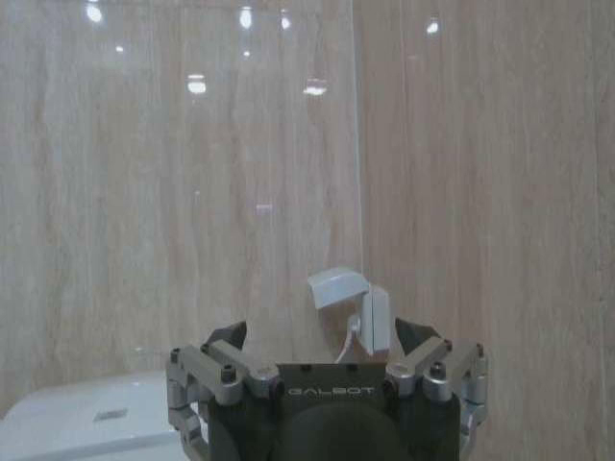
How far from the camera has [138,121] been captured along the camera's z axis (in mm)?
696

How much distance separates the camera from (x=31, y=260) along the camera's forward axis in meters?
0.656

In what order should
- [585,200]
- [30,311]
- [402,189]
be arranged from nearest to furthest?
[585,200] → [402,189] → [30,311]

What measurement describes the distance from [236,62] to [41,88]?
0.423 m

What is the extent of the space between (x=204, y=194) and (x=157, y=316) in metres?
0.228

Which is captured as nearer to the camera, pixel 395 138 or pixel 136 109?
pixel 395 138

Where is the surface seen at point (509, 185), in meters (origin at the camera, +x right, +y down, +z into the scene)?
(0.201, -0.041, 0.318)

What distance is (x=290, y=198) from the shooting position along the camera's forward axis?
0.741m

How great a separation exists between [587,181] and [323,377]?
0.815 feet

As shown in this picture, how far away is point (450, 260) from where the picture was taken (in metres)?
0.421

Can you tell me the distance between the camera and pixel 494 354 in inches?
13.53

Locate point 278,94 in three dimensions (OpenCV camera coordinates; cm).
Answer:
(-8.2, -25.8, 74.2)

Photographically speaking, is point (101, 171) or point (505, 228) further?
point (101, 171)

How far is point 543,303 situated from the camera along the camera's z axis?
283 millimetres

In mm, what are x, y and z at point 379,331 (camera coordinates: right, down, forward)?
(130, 136, 614)

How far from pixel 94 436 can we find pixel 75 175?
1.512 ft

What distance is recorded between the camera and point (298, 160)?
0.745m

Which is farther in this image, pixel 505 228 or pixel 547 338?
pixel 505 228

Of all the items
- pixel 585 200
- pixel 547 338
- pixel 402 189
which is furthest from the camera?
pixel 402 189

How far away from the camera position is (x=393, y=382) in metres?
0.131

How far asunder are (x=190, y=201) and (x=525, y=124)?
630 millimetres

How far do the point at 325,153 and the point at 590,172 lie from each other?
55.8cm

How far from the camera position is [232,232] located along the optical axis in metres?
0.719
